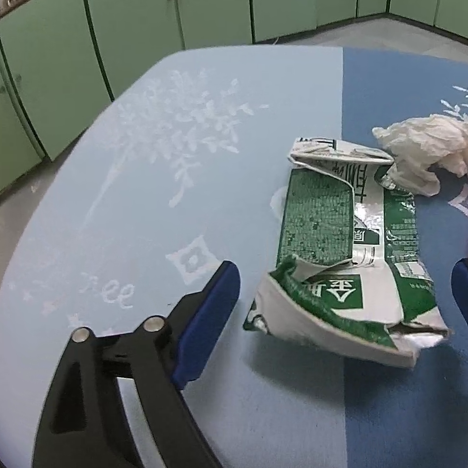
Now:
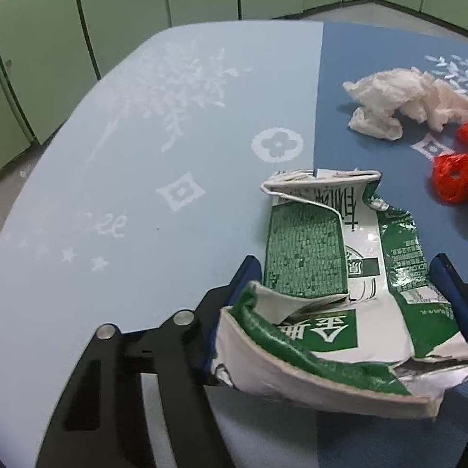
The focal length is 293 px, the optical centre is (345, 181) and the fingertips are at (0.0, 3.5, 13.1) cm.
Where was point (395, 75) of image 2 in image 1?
[433, 125]
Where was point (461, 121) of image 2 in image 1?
out of view
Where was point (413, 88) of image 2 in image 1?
[453, 140]
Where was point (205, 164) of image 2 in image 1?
[218, 222]
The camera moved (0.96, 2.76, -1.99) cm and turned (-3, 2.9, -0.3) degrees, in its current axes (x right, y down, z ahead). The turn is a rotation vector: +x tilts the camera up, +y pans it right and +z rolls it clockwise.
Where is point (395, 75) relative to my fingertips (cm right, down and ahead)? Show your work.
Match in image 1: (433, 125)
Lens distortion: too large to triangulate
Depth ~ 17.6 cm
Right of the camera ~ 3.2 cm
Down from the camera ~ -6.7 cm
Offset = (right, down, depth) - fingertips = (3.2, -6.7, 17.6) - (0.0, 3.5, 13.1) = (3.2, -10.2, 4.5) cm
Between the fingers? no
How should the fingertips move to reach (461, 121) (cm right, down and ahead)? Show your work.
Match in image 1: out of view, so can't triangulate
Depth ~ 20.6 cm
Right of the camera ~ 8.7 cm
Down from the camera ~ -4.5 cm
Offset = (right, down, depth) - fingertips = (8.7, -4.5, 20.6) - (0.0, 3.5, 13.1) = (8.7, -8.0, 7.5) cm
Between the fingers? no
